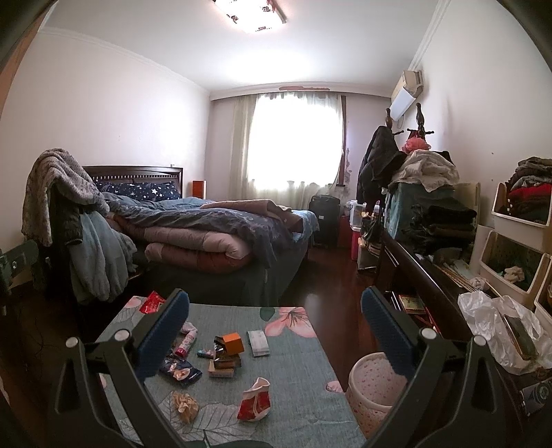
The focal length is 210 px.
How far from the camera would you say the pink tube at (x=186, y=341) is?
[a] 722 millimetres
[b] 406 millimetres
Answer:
b
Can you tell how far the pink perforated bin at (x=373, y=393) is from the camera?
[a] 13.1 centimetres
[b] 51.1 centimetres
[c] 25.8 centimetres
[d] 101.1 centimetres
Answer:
b
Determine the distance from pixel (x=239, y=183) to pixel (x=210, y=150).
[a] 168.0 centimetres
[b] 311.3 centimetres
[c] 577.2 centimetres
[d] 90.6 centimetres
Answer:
d
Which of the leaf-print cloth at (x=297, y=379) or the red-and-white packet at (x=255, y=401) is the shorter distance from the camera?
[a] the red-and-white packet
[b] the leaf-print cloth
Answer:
a
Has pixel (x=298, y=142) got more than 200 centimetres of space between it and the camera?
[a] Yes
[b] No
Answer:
a
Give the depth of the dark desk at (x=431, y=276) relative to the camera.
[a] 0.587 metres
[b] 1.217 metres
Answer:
a
